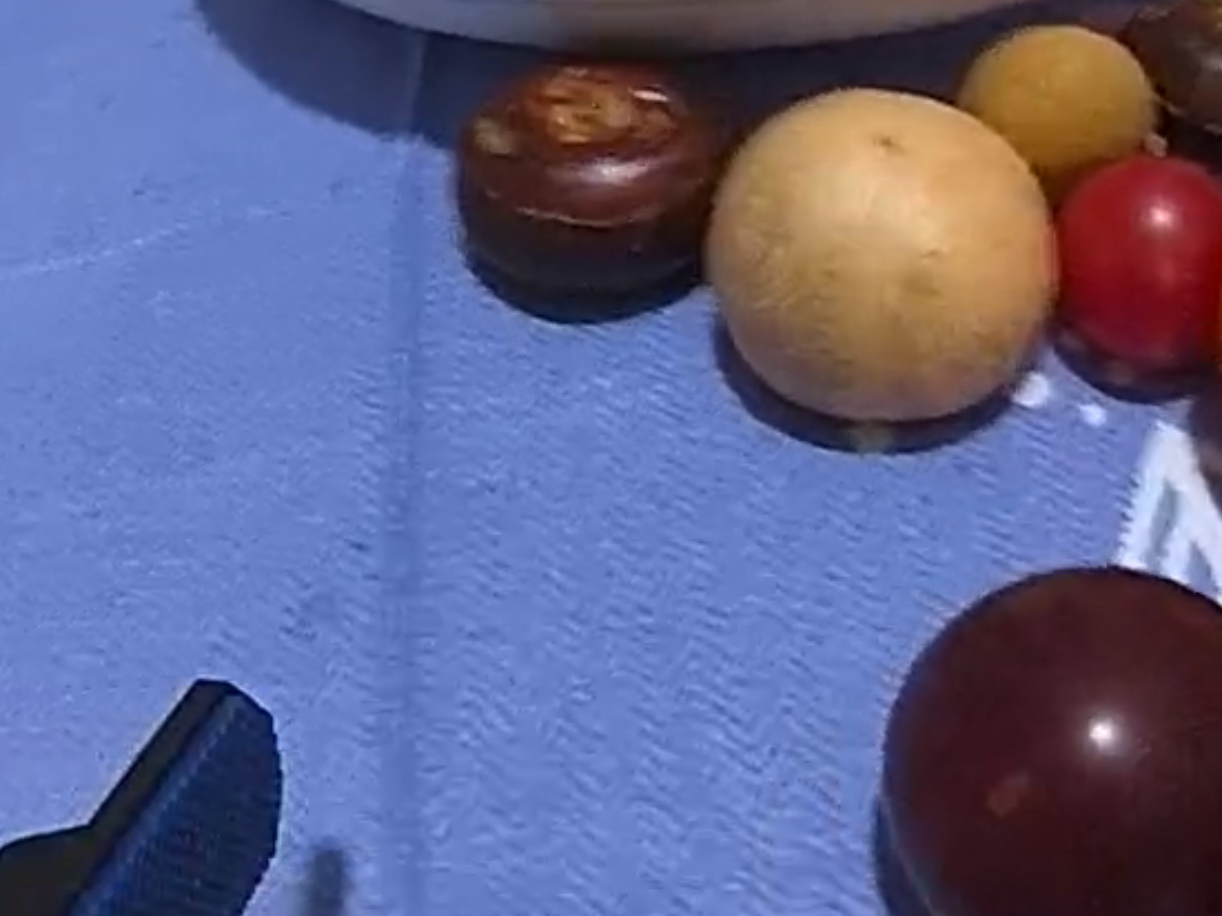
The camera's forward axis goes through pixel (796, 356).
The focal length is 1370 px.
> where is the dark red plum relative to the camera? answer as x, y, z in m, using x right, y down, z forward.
(0.025, 0.039, 0.105)
